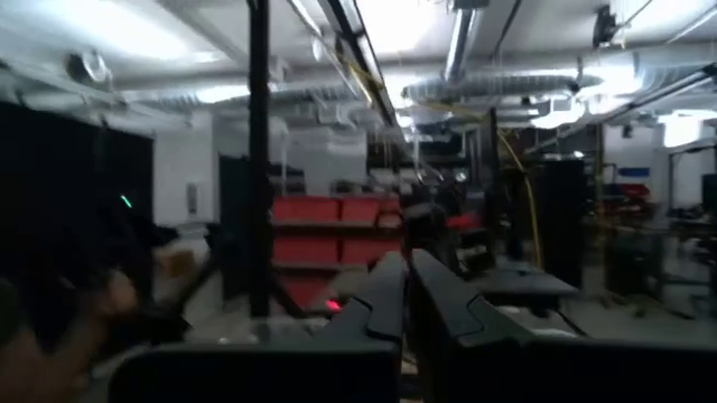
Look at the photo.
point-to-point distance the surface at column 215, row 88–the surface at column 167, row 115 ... 0.71 m
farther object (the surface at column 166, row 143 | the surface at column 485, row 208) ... the surface at column 166, row 143
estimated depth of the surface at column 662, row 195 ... 4.66 m
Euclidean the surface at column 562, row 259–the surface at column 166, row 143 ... 4.54 m
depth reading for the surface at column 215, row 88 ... 4.26 m
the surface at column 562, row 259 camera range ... 3.49 m
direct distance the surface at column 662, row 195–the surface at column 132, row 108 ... 6.69 m
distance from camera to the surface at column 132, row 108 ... 4.27 m
